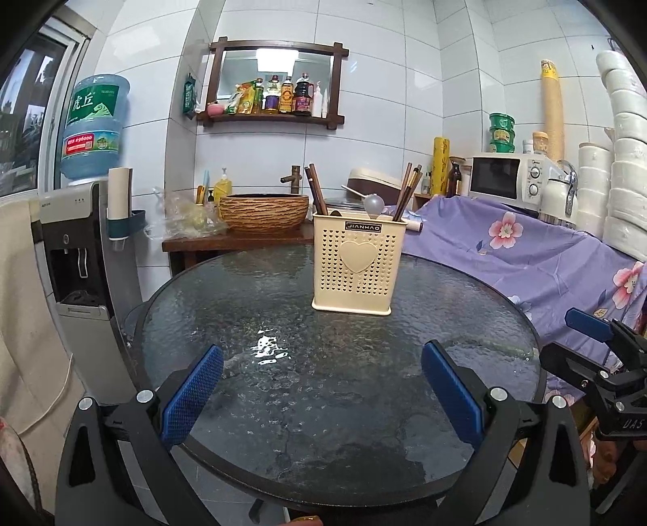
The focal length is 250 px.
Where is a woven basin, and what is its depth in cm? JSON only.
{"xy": [263, 211], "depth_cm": 87.3}
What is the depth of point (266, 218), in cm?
89.1
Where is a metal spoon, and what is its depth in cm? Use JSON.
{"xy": [374, 203], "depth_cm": 40.8}
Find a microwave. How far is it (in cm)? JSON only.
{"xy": [506, 176], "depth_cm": 82.9}
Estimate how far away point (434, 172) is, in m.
1.260
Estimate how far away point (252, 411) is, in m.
0.209
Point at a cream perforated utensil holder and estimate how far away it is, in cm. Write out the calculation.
Location: (357, 265)
Edge pixels: (314, 259), (398, 266)
Apparent span = √((398 − 314)² + (266 − 259)²) = 84 px
Real span ≈ 13.1 cm
Depth = focal length × real span / apparent span = 250 × 13.1 / 84 = 39.0 cm
